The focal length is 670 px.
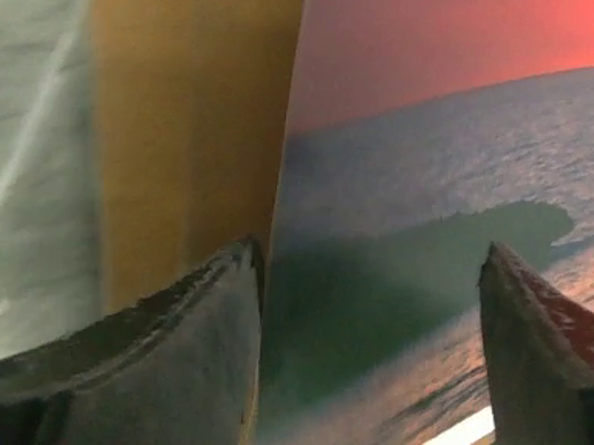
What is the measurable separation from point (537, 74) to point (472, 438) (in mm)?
149

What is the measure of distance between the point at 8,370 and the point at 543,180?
0.572 feet

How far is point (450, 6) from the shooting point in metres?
0.158

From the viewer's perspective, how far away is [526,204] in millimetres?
213

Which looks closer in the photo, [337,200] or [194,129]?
[194,129]

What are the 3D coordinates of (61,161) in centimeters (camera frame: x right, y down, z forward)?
(-4.4, -1.2, 13.3)

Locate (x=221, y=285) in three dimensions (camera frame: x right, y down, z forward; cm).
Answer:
(-1.2, 1.0, 11.8)

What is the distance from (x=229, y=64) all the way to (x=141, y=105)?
0.063ft

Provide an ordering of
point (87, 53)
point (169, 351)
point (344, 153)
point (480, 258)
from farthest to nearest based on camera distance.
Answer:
1. point (480, 258)
2. point (344, 153)
3. point (87, 53)
4. point (169, 351)

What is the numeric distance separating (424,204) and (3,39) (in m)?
0.112

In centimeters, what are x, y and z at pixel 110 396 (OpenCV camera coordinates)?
(-1.9, 1.8, 7.7)

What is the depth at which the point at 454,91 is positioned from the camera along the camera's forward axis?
173 mm

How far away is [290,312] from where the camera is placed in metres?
0.178

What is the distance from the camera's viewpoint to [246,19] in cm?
13.4

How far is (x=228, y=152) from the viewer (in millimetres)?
147

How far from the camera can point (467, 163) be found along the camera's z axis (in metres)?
0.188

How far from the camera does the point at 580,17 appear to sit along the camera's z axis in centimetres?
18.5

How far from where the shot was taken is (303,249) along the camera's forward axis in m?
0.171

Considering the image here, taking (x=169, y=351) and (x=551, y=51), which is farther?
(x=551, y=51)

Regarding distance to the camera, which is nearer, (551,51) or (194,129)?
(194,129)

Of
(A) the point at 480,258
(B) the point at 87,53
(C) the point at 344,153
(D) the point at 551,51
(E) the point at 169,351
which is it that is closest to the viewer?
(E) the point at 169,351

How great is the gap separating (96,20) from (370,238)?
0.297 ft

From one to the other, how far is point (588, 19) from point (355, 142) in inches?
3.44
